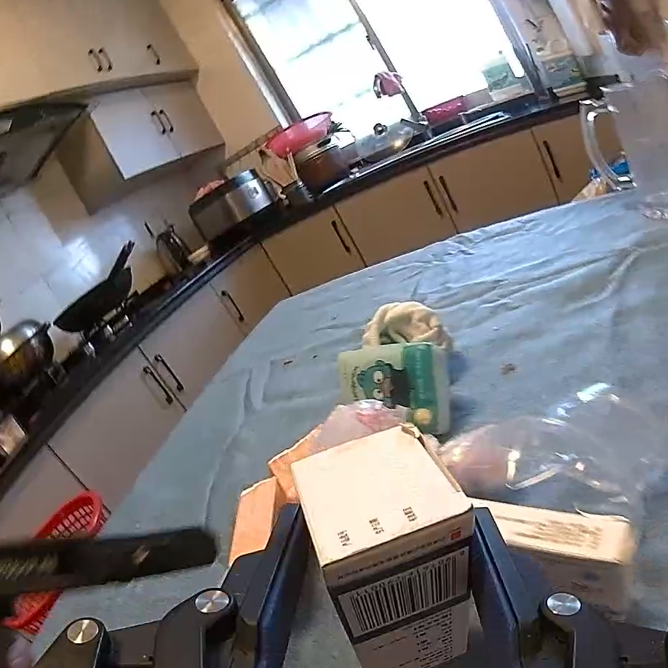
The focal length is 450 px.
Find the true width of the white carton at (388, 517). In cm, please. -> 3.5 cm
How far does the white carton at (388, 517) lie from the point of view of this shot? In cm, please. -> 9.9 cm
